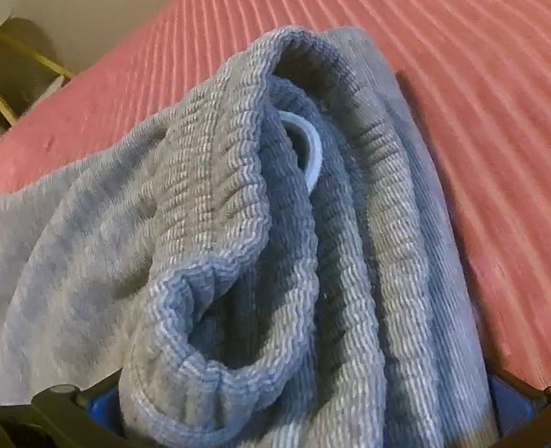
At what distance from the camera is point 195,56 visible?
1.110 feet

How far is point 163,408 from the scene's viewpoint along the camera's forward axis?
0.292 ft

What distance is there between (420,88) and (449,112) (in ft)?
0.07

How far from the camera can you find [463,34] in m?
0.19

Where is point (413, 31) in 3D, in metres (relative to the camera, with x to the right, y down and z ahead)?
(0.067, -0.097, 0.207)

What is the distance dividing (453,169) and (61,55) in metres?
2.26

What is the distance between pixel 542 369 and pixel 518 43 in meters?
0.14

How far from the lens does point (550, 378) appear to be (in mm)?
95

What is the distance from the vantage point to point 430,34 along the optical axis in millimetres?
198

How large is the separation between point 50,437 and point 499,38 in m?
0.21

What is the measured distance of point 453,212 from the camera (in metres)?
0.14

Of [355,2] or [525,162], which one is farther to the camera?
[355,2]

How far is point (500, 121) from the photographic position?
0.15 m

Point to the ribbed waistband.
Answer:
(232,205)

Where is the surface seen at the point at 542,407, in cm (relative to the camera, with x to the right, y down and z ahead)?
(5.3, 3.6, 7.5)

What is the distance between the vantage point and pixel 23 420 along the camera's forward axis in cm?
7.4
